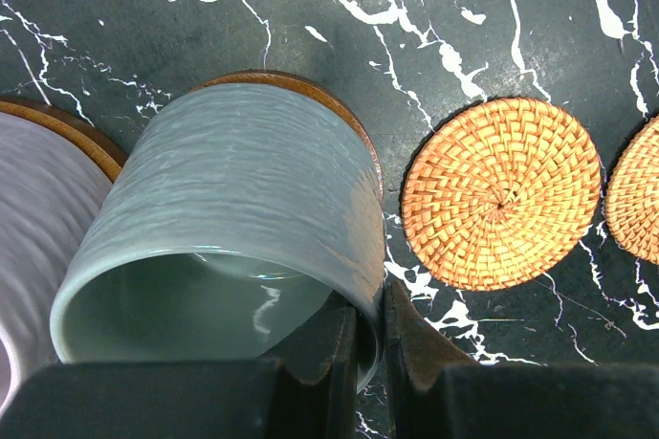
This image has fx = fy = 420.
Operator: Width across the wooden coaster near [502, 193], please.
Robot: approx. 10.5 cm
